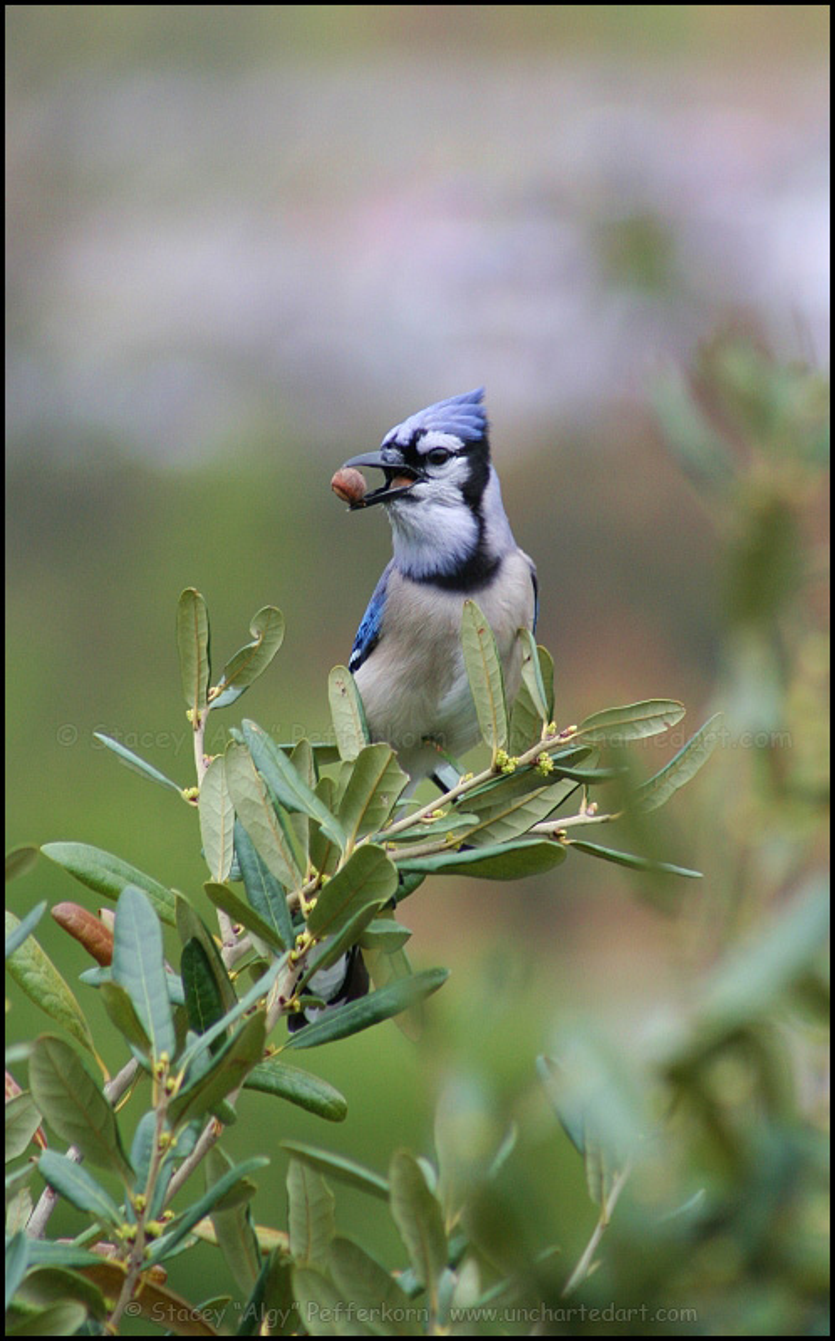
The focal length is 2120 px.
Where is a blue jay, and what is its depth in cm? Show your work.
Location: (430, 609)
Edges: (359, 996), (470, 393)
Size in pixels = sqrt((470 - 359)^2 + (996 - 393)^2) = 613 px
Physical size: about 24.0 cm
Distance from the camera = focal length * physical size / size in pixels = 2120 * 24.0 / 613 = 83.0 cm
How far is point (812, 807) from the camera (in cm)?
39.1
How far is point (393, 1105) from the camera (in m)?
1.10
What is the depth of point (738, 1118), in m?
0.39
